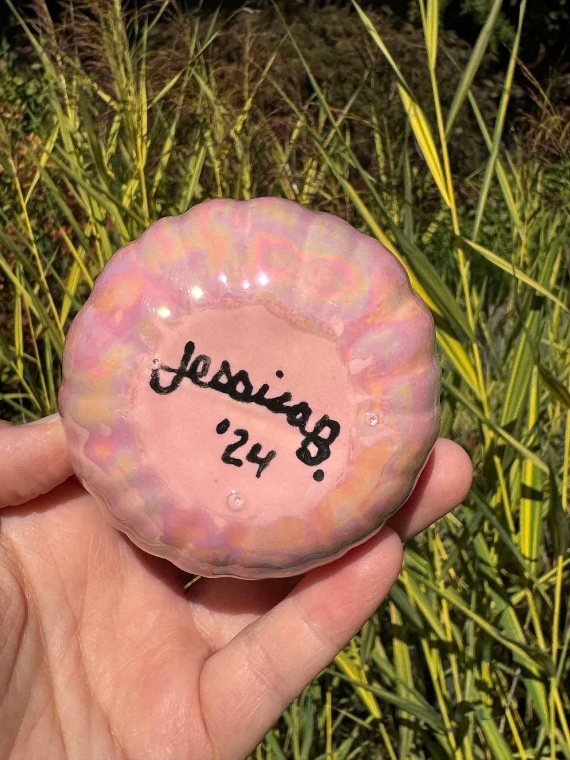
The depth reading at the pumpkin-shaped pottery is 24 centimeters.
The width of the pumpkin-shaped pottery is 8 centimeters.
